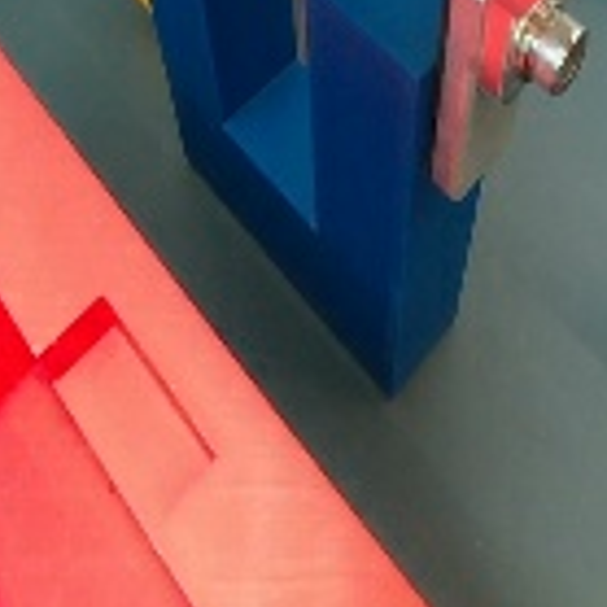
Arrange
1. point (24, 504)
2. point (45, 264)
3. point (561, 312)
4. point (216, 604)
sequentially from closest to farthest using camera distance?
point (216, 604), point (45, 264), point (24, 504), point (561, 312)

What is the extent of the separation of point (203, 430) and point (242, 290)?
8.1 centimetres

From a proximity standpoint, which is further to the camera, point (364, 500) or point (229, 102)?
point (229, 102)

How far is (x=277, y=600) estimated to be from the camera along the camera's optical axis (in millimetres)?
130

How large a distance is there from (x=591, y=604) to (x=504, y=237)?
8.8 cm

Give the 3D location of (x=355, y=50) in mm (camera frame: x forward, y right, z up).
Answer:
(139, 11, 39)

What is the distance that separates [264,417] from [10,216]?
0.074 meters

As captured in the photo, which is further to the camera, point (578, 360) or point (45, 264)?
point (578, 360)

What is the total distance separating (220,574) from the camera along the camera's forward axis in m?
0.132

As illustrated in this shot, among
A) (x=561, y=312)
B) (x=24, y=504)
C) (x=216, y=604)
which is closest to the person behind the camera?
(x=216, y=604)

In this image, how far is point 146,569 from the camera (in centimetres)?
17.8

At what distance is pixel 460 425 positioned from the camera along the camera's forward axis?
197 millimetres

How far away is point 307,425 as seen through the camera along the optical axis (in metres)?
0.201

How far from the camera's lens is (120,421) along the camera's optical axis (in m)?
0.157

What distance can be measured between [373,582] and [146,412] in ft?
0.193

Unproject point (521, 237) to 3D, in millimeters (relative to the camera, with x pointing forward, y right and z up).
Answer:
(222, 72, 16)

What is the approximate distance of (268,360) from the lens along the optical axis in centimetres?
21.0

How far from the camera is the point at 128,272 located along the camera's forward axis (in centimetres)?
16.0

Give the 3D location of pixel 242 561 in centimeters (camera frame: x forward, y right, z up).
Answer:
(13.3, -1.1, -3.6)

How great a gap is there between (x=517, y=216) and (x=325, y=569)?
130 millimetres

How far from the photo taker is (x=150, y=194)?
23.8 cm

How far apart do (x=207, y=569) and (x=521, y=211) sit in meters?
0.144
